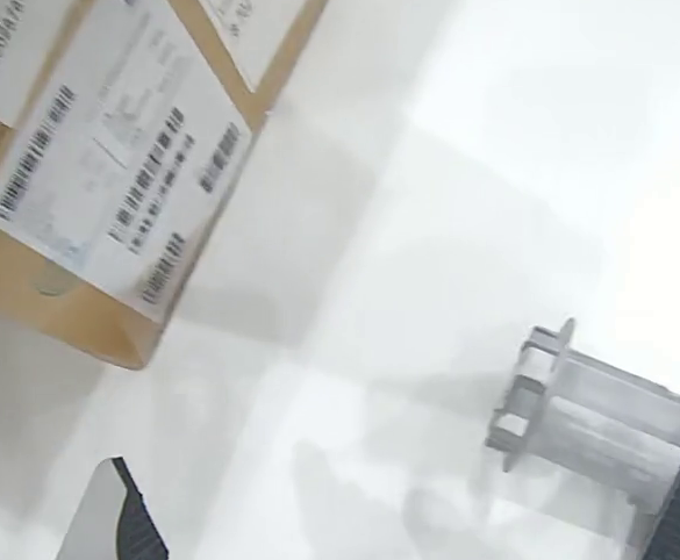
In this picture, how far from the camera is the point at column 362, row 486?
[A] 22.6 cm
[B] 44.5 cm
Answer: [A] 22.6 cm
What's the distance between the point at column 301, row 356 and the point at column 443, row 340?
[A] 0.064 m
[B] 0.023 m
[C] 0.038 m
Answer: [A] 0.064 m
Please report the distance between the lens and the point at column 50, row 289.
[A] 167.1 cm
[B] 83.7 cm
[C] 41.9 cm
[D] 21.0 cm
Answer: [D] 21.0 cm
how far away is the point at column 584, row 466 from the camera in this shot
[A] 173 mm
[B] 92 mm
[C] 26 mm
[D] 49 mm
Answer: [A] 173 mm
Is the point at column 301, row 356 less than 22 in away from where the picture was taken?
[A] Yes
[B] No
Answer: [A] Yes
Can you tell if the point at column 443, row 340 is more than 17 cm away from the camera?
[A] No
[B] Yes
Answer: [B] Yes
